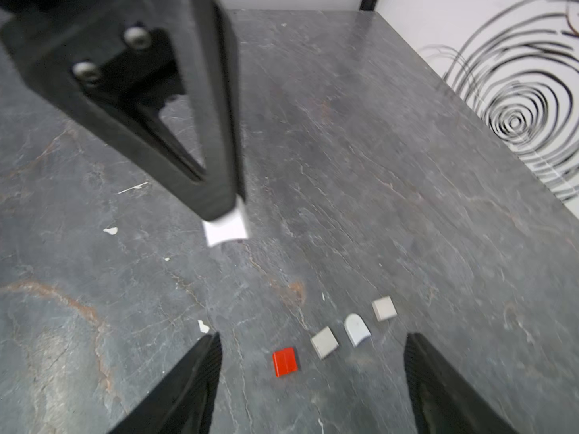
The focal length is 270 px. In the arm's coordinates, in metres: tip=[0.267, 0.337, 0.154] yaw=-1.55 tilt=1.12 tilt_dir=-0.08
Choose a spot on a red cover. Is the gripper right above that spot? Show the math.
Red cover: pixel (284, 361)
Spot straight below the gripper: (277, 380)
Offset right in the picture ≈ 0.004 m
Offset up in the picture ≈ 0.011 m
Picture right, in the arm's axes = (cos(yaw), sin(yaw)) = (cos(-1.55), sin(-1.55)) = (0.021, -1.000)
Picture up, in the arm's axes = (-sin(yaw), cos(yaw)) = (1.000, 0.021)
Move = offset right × picture right + offset up × picture up = 0.004 × (0.021, -1.000) + 0.011 × (1.000, 0.021) = (0.011, -0.004) m
Goal = tip + move = (0.267, 0.337) + (0.011, -0.004) = (0.278, 0.333) m
Distance to move = √(0.011² + (-0.004)²) = 0.012 m
Lined up (within 0.02 m)? 0.012 < 0.02, so yes
